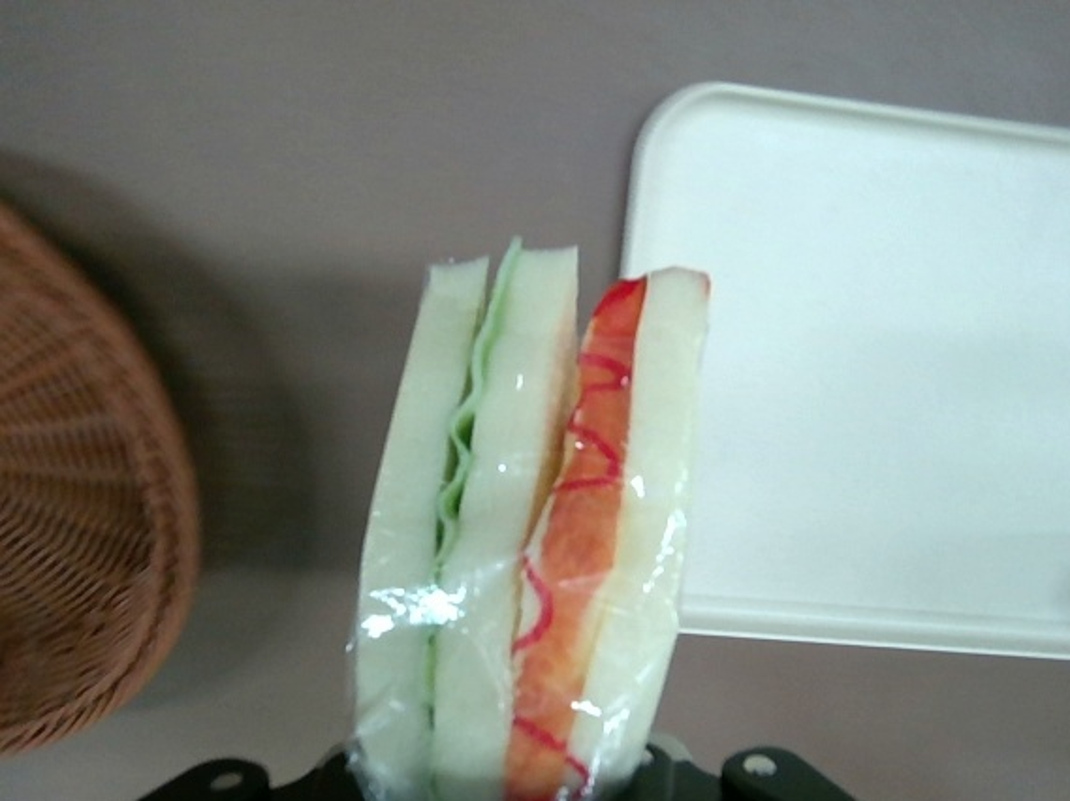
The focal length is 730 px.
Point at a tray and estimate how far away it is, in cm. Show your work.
Position in the image: (954, 365)
Opposite edges: (900, 645), (936, 114)
Size in the image = sqrt((936 - 900)**2 + (645 - 114)**2) = 532 px
True size ~ 27.4 cm
Distance = focal length * true size / size in the image = 730 * 27.4 / 532 = 37.6 cm
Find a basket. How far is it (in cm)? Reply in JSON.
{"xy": [98, 484], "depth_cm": 34.8}
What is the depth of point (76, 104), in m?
0.30
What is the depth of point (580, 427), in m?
0.13
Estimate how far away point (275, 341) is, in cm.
34.1
